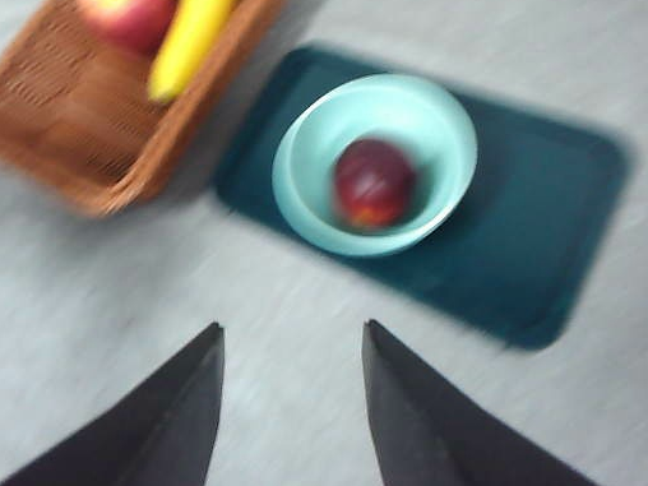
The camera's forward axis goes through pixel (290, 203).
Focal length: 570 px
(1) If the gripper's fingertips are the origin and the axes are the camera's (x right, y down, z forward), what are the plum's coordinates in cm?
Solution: (5.0, -4.3, 23.5)
